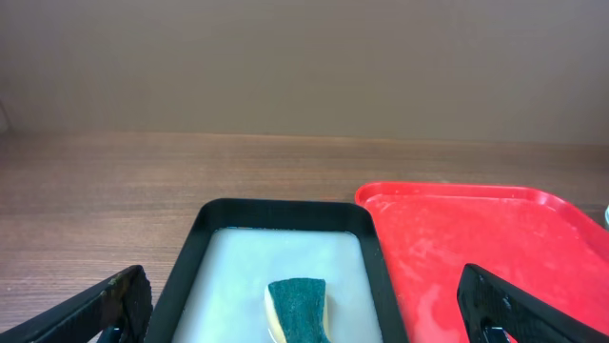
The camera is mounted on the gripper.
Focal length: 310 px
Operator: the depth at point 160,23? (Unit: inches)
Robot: 19.8 inches.
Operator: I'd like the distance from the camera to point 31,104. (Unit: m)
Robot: 0.564 meters.
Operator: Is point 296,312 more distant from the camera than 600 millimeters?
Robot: No.
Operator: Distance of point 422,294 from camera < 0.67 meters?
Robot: Yes.
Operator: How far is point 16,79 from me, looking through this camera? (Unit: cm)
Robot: 54.1 centimeters.
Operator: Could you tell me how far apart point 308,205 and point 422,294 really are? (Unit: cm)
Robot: 14.6 centimeters.
